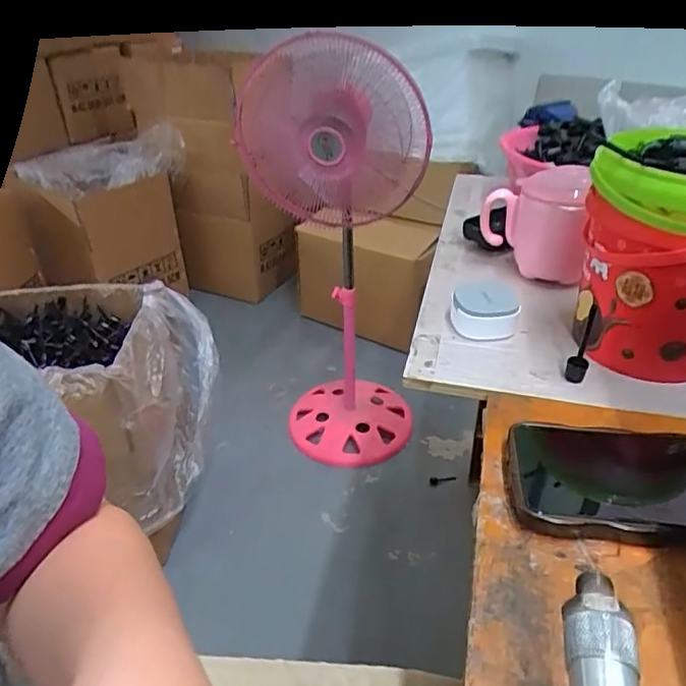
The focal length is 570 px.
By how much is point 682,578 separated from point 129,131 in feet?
7.744

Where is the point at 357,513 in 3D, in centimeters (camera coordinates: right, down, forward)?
(3.2, 37.1, 124.8)

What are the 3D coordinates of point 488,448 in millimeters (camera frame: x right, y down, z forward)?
(94, 68, 371)

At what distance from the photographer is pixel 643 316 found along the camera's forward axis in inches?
15.96

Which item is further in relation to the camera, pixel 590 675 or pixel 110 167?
pixel 110 167

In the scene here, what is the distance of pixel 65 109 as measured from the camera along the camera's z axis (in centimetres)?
213.0

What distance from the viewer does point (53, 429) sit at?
0.880 feet

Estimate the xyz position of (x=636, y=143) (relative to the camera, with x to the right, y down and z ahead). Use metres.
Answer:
(0.216, -0.147, 0.422)

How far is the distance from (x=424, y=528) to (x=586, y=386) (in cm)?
85.4

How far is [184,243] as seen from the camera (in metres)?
1.908

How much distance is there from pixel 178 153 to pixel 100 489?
1.658 m

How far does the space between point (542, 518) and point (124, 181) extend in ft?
5.867

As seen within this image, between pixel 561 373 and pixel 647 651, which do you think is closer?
pixel 647 651

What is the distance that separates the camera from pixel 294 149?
3.472ft

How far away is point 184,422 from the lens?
1.120m

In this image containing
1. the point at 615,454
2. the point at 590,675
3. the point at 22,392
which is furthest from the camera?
the point at 615,454

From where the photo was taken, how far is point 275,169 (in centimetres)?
114.4

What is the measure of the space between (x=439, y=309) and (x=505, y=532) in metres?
0.249

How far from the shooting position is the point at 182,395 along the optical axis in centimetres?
112.5

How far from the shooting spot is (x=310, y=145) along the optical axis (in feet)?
3.324

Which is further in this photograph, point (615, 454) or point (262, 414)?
point (262, 414)

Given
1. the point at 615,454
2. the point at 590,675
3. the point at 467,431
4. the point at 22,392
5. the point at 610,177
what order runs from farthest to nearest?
the point at 467,431, the point at 615,454, the point at 610,177, the point at 22,392, the point at 590,675

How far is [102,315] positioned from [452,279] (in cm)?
83.7
